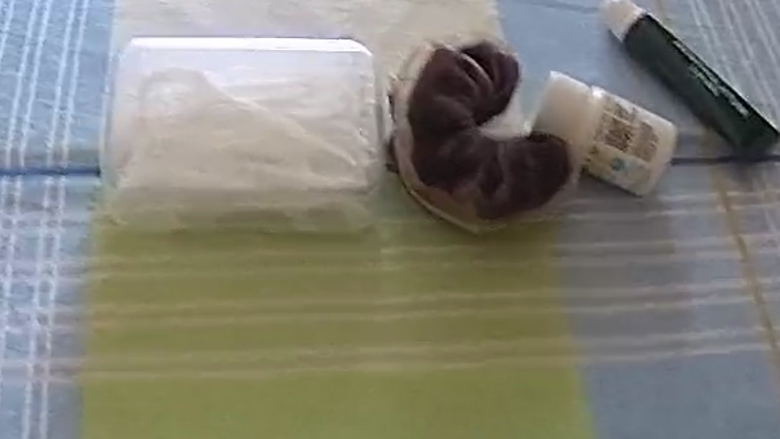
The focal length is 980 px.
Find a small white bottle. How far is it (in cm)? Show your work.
Location: (621, 141)
Edges: (586, 172), (619, 97)
Span in pixels = √((619 − 586)² + (172 − 97)²) = 82 px
True span ≈ 2.6 cm
Distance from the camera = focal length × true span / span in pixels = 980 × 2.6 / 82 = 31.1 cm
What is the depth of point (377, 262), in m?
0.29
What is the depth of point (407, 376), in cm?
27.2
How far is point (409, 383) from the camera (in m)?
0.27
